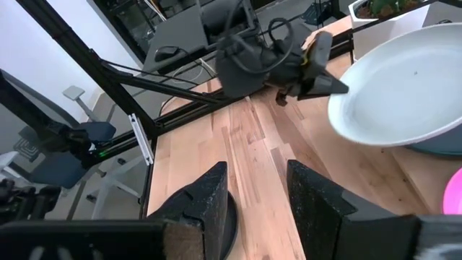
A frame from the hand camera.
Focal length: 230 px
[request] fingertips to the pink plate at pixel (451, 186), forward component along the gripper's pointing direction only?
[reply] 129 mm
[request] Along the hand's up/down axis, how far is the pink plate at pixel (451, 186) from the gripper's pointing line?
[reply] down 96 mm
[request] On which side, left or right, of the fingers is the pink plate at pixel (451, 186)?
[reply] right
